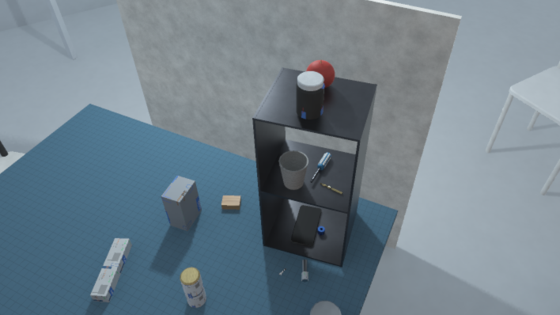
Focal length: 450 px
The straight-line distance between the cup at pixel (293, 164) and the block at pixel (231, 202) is 0.37 meters.
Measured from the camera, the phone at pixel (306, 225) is 1.45 meters away.
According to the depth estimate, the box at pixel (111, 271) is 1.32 meters from the camera.
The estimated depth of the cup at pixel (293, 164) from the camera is 1.23 meters.
